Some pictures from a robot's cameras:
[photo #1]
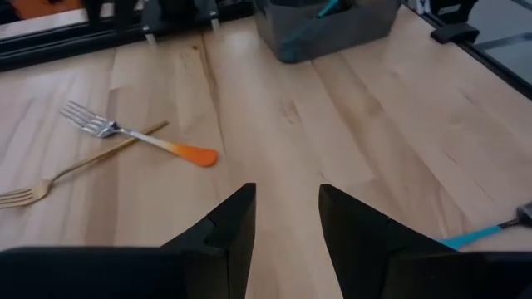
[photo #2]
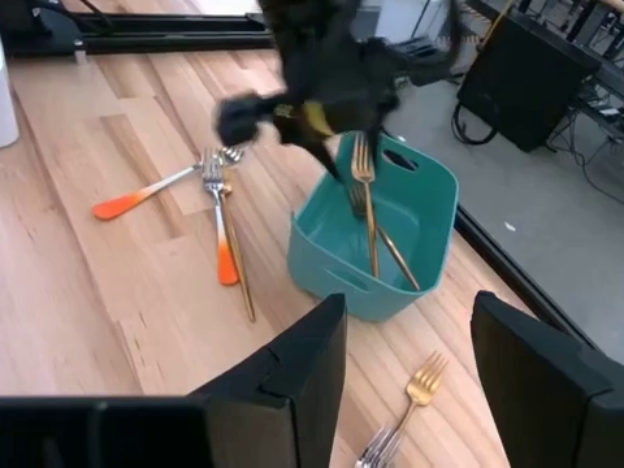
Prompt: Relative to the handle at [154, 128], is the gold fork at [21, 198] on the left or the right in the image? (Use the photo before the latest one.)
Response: left

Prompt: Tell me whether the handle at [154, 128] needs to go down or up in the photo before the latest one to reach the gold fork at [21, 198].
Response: down

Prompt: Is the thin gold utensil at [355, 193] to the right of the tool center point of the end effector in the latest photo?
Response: no

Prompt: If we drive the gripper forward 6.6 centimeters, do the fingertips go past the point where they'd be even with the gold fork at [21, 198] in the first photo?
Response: no

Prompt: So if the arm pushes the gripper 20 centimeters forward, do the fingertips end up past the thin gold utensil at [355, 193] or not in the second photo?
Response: no

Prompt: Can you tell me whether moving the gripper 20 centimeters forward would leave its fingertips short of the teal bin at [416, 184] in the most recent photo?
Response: yes

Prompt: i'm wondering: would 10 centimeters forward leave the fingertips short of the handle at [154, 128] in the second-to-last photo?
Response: yes

